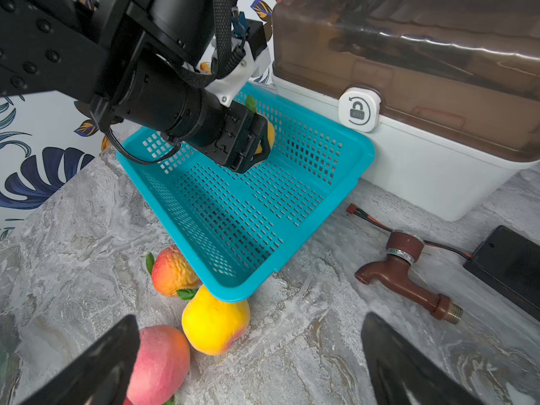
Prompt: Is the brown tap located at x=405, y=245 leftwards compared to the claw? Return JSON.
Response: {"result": false}

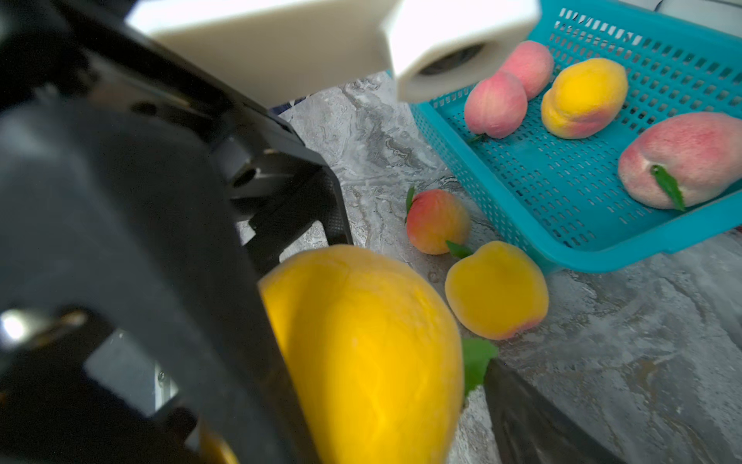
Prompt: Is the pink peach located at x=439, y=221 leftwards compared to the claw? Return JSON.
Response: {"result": false}

